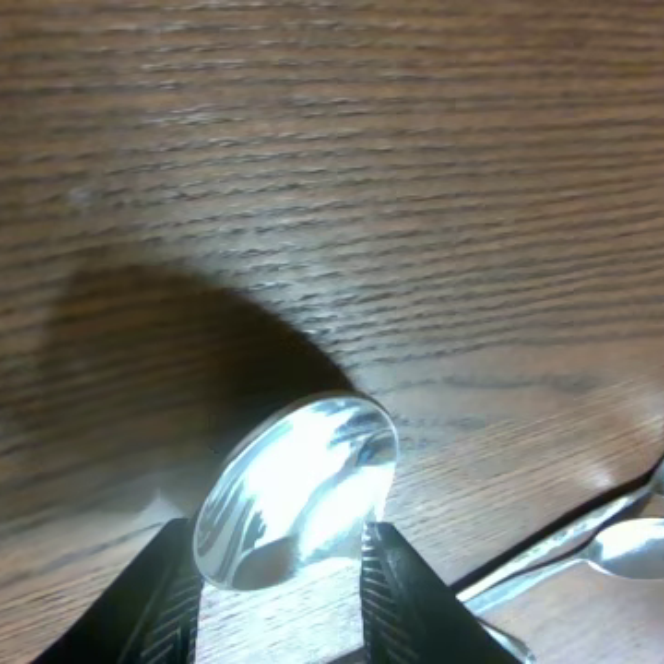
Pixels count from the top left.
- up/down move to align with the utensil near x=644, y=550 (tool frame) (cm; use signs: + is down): 6.9
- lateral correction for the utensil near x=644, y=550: right
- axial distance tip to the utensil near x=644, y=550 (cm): 7.0
